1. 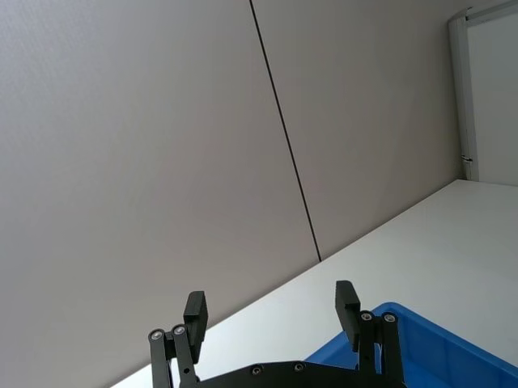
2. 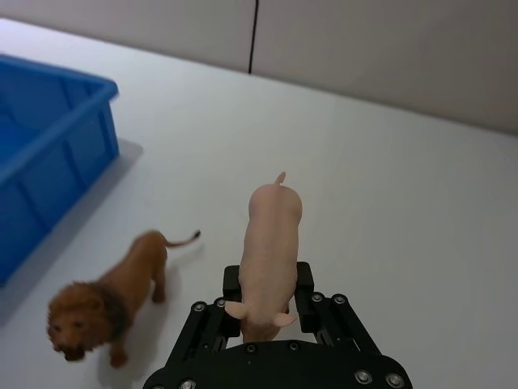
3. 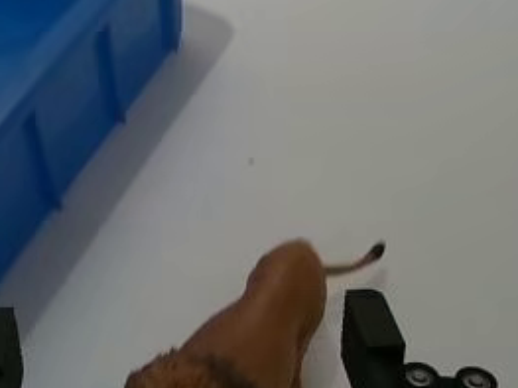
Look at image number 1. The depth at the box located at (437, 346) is 313mm.
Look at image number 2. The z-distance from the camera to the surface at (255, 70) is 479mm.
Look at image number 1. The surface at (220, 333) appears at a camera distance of 490mm.
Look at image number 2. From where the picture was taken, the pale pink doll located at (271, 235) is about 161mm away.
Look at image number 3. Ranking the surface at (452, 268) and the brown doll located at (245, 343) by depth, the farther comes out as the surface at (452, 268).
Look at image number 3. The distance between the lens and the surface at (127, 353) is 245mm.
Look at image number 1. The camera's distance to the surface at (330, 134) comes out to 579mm.
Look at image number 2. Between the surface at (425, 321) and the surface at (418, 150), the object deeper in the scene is the surface at (418, 150).
